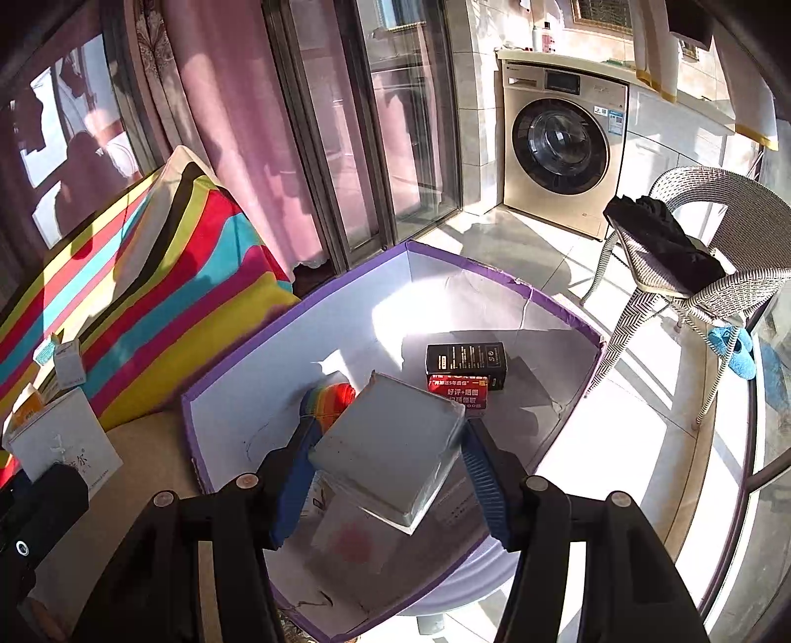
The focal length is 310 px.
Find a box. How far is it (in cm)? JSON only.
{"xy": [484, 360], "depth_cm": 29.7}
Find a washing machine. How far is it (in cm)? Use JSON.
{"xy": [564, 116], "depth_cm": 87.9}
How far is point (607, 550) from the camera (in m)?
0.045
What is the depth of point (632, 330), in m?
0.548
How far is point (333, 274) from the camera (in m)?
1.188
